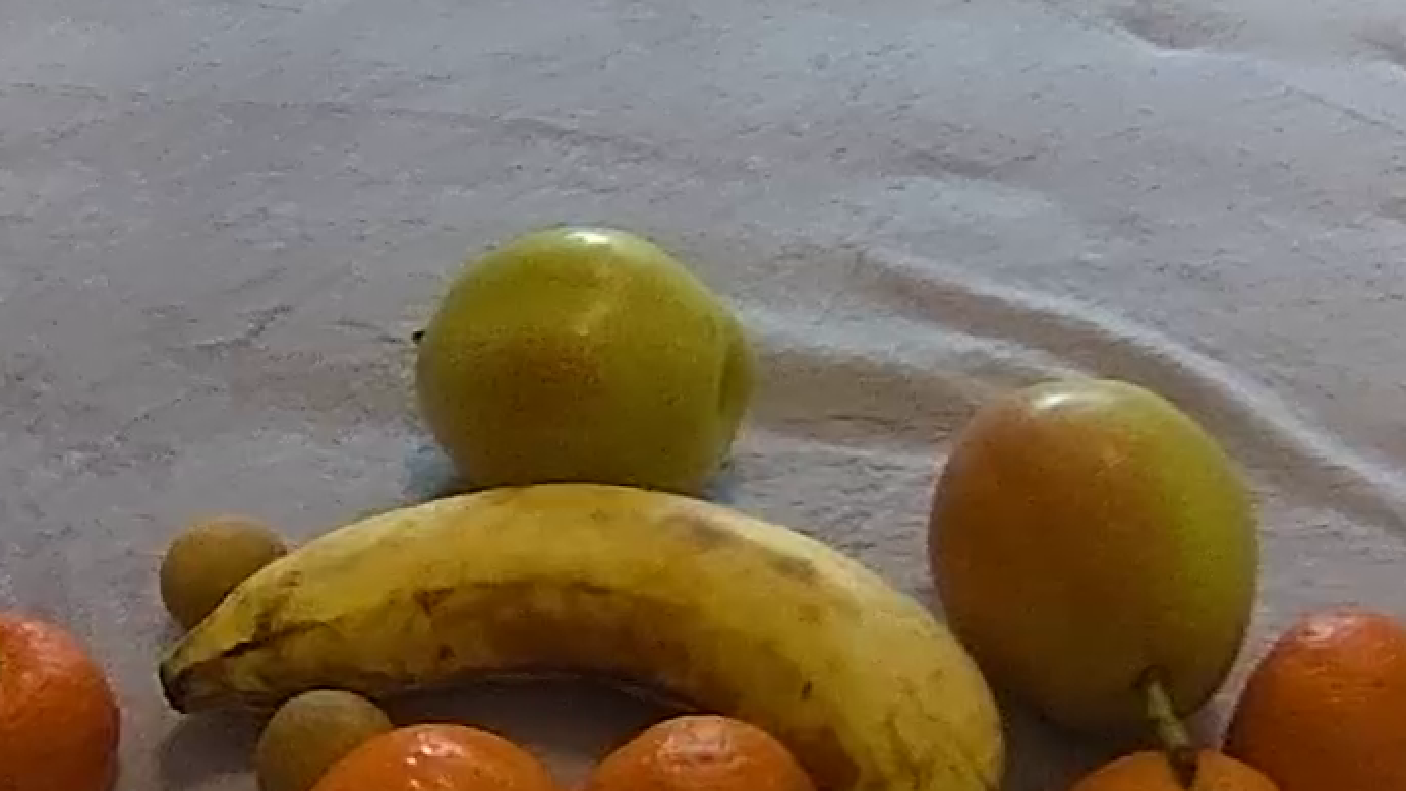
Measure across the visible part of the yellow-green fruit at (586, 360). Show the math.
Physical size ~ 7.1 cm
Edges: (416, 355), (754, 365)
Size in the image = sqrt((754 - 416)**2 + (365 - 355)**2) = 338 px
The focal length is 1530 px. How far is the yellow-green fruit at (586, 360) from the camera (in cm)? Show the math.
Distance from the camera = focal length * physical size / size in the image = 1530 * 7.1 / 338 = 32.1 cm
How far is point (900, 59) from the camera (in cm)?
46.7
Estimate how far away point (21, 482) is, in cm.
34.2
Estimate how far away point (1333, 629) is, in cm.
25.2
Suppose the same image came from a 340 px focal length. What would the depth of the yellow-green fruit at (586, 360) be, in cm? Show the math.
Distance from the camera = focal length * physical size / size in the image = 340 * 7.1 / 338 = 7.1 cm
